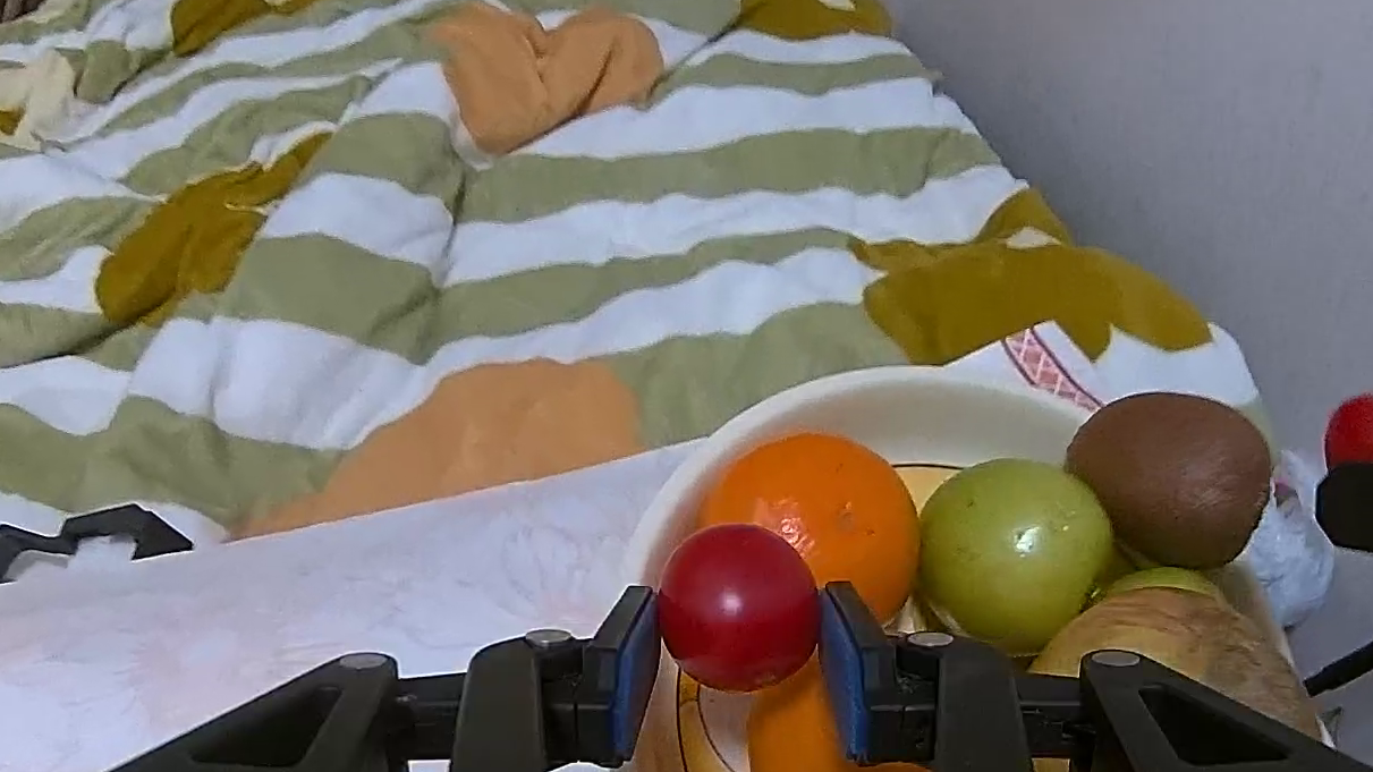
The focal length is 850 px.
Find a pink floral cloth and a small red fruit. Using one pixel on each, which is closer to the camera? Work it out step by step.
Pink floral cloth: pixel (212, 624), depth ≈ 20.7 cm
Small red fruit: pixel (739, 607), depth ≈ 14.5 cm
Compare the depths: 14.5 < 20.7
Closer to the camera: small red fruit
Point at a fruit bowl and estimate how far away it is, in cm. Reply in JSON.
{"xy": [864, 403], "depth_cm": 25.3}
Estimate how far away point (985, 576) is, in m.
0.211
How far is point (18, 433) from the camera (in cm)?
40.5
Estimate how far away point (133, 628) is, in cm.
20.0
